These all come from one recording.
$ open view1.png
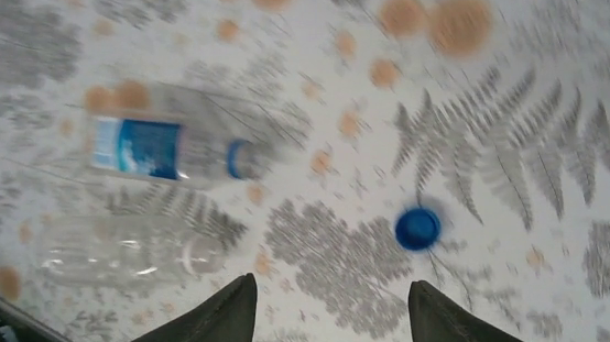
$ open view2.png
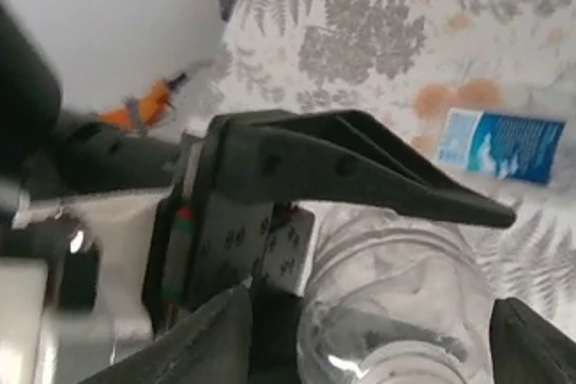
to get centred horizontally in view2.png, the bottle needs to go left.
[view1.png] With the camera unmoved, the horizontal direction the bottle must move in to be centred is right.
